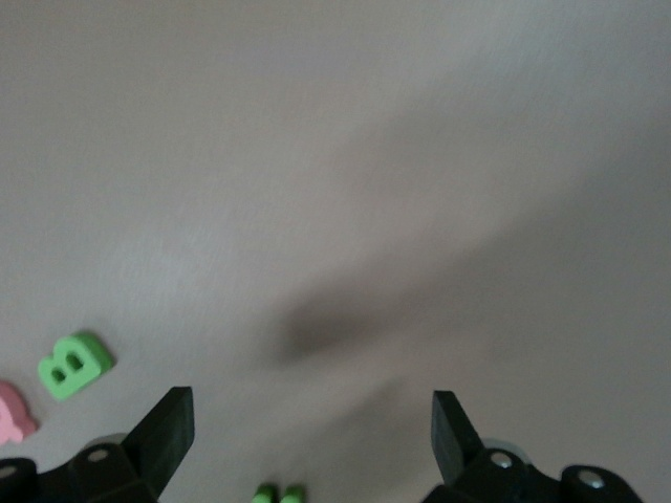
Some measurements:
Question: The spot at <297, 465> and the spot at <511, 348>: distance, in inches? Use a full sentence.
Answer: A straight line from the spot at <297, 465> to the spot at <511, 348> would be 4.8 inches long.

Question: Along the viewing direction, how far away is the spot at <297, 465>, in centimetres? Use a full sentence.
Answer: The range from the camera to the spot at <297, 465> is 20.6 centimetres.

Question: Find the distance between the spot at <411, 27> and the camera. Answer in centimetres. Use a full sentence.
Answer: The spot at <411, 27> has a depth from the camera of 16.7 centimetres.

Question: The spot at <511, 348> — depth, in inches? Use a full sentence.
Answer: The spot at <511, 348> lies at roughly 7.3 inches from the camera.

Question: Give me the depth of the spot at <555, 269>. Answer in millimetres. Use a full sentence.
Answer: The estimated depth of the spot at <555, 269> from the camera is 179 millimetres.

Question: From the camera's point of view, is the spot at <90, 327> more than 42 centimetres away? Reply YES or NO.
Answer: NO

